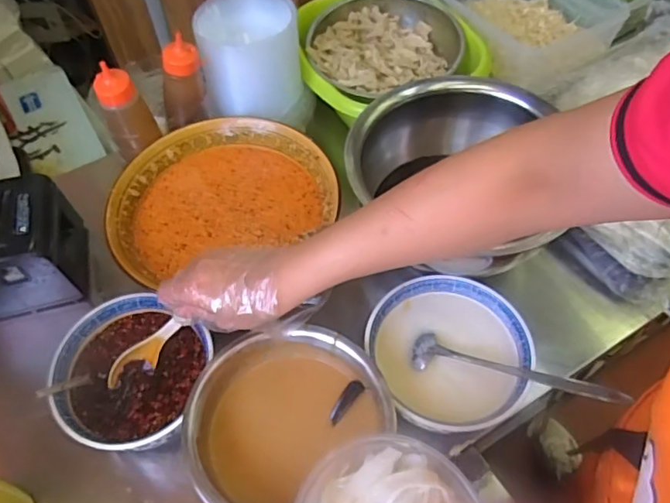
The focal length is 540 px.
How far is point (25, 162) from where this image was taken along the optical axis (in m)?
1.061

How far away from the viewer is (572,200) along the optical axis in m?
0.392

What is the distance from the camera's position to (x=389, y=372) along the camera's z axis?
615 mm

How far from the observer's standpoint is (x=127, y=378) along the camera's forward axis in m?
0.613

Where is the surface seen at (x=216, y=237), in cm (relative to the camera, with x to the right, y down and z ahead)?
(-15.4, -1.8, 69.3)

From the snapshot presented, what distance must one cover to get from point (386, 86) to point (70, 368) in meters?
0.597

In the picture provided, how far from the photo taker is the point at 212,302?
0.498 meters

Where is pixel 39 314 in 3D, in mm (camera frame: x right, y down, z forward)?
(-402, 86, 717)

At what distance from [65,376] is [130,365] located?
0.071m

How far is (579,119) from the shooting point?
0.380 m

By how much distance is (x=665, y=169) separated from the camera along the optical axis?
30.6 centimetres

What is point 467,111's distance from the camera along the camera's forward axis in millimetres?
758

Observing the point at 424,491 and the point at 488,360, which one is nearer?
the point at 424,491

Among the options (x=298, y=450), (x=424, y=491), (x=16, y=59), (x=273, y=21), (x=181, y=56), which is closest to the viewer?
(x=424, y=491)

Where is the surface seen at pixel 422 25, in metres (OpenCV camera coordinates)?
(0.145, -0.378, 0.914)

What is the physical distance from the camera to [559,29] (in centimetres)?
94.4

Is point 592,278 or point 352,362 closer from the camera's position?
point 352,362

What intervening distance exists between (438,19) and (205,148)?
44.6 cm

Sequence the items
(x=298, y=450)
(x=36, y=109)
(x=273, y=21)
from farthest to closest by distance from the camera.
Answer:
(x=36, y=109) → (x=273, y=21) → (x=298, y=450)

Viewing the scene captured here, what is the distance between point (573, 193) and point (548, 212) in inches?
0.94

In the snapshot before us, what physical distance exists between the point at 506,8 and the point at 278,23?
435mm

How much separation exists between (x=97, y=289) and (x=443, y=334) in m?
0.473

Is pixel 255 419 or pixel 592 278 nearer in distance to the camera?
pixel 255 419
